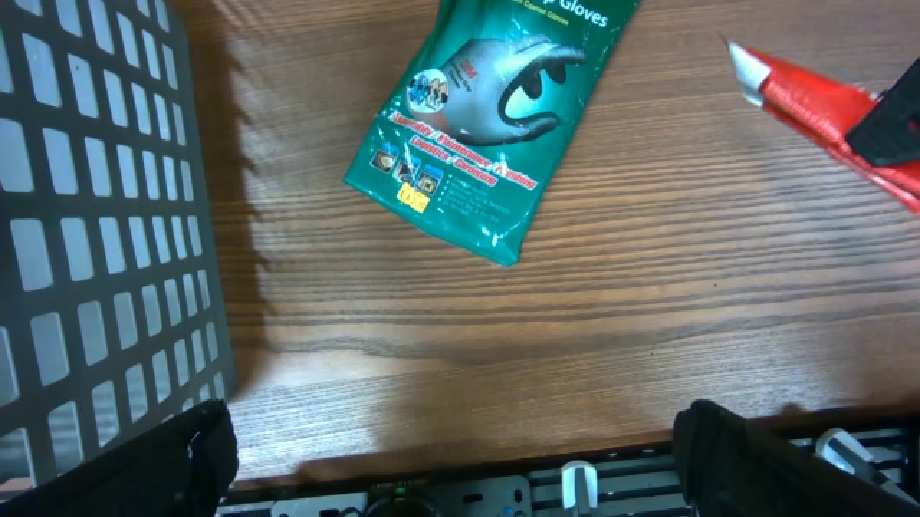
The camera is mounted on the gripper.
### After turning the image 90 degrees clockwise, is the packet @ 489,129 below or above the sachet @ 825,106?
(A) below
(B) above
(B) above

### Taking the sachet @ 825,106 as zero, is the gripper's sideways error toward the camera's right or left?
(A) right
(B) left
(B) left

